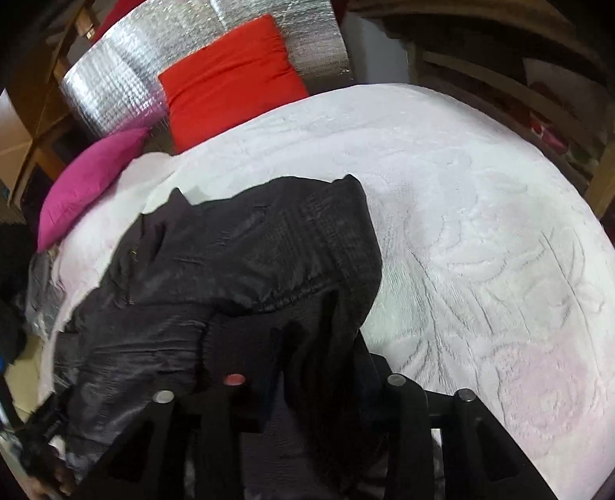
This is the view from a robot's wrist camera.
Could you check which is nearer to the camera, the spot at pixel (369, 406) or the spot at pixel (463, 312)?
The spot at pixel (369, 406)
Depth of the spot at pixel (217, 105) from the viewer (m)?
0.491 m
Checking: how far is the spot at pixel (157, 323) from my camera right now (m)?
0.150 m
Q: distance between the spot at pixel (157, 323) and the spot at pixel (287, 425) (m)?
0.127 m
